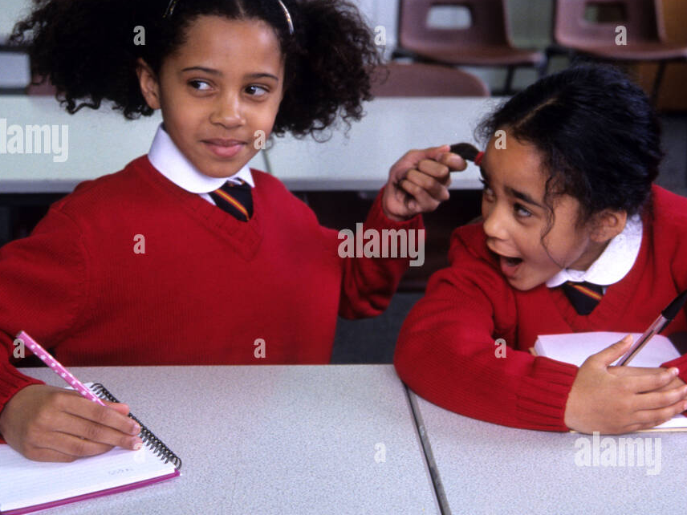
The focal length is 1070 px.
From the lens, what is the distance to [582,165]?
1.25 metres

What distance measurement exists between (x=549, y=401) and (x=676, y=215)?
0.39 m

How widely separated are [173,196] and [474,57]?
287cm

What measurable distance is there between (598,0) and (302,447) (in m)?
3.76

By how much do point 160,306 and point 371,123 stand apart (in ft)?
3.40

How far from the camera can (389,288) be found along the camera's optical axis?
62.5 inches

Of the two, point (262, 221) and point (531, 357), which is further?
point (262, 221)

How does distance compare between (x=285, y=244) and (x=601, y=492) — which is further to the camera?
(x=285, y=244)

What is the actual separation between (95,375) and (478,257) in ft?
1.65

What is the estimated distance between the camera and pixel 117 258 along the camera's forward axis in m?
1.40

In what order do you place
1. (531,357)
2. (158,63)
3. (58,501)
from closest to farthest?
(58,501)
(531,357)
(158,63)

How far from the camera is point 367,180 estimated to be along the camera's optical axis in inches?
77.6

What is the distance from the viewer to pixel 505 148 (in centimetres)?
128

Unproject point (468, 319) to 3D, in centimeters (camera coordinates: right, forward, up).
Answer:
(15, 128, -7)

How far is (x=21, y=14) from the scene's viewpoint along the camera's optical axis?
2.72m

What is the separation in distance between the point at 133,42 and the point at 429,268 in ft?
3.16

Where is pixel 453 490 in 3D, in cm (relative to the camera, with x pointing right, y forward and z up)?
(11, 102, -22)

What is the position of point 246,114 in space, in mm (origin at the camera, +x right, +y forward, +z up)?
(-125, 1391, 185)

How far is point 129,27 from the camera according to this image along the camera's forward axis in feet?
5.00

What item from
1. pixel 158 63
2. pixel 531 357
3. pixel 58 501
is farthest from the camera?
pixel 158 63

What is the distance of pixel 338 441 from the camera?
43.7 inches

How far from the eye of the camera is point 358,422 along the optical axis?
1.15 m
